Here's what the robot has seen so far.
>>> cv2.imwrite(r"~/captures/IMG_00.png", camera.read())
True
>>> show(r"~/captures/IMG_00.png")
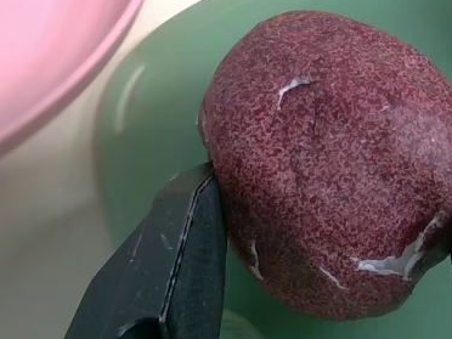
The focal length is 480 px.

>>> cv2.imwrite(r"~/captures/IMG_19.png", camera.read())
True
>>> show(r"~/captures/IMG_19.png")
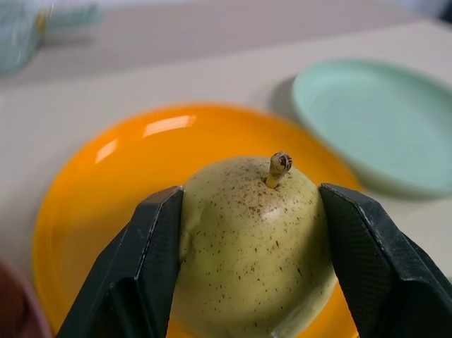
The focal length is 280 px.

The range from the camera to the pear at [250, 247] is 80 millimetres.
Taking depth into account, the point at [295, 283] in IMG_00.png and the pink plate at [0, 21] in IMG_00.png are 135 millimetres apart.
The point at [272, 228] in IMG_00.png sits 86 millimetres from the camera.
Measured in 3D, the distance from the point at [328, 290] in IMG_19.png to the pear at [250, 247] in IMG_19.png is 34 millimetres.
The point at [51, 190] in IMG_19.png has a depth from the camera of 167 millimetres.
